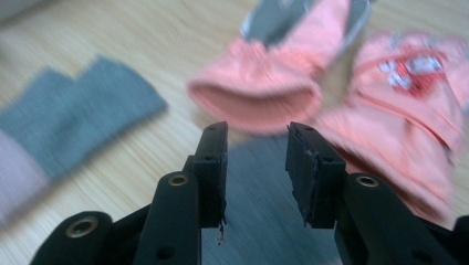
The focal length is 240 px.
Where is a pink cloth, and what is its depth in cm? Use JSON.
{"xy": [254, 88], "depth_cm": 16.6}
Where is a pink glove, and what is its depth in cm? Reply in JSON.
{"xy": [393, 129], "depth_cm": 14.4}
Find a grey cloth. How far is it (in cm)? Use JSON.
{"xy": [269, 240], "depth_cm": 15.3}
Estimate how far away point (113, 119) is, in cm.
19.2
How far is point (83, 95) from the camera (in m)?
0.203
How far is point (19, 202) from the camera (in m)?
0.158
